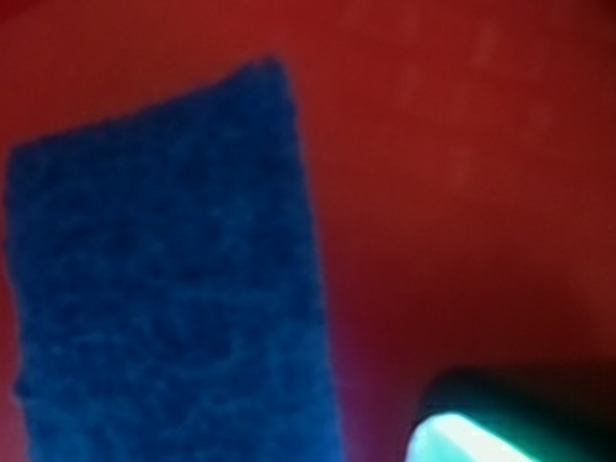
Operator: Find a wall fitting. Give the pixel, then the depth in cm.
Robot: The camera can't see the wall fitting from here.
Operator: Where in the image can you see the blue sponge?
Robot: column 179, row 381
